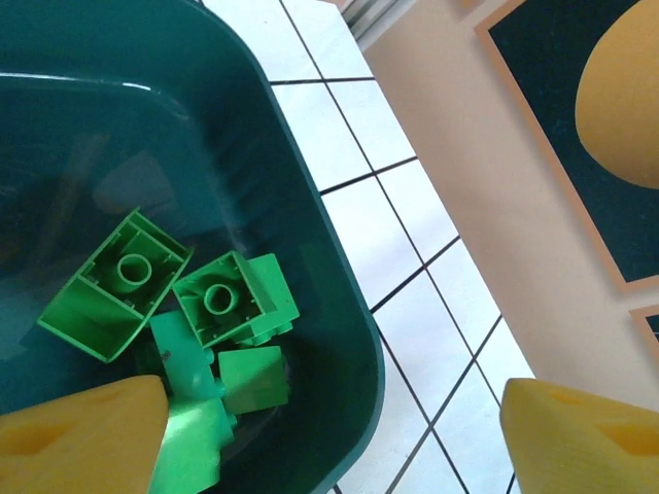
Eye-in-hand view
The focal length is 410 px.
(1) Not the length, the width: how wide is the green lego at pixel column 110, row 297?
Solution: 3.1 cm
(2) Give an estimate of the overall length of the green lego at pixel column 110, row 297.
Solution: 5.7 cm
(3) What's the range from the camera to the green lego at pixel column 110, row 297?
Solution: 15.2 cm
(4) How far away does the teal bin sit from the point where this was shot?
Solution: 23.6 cm
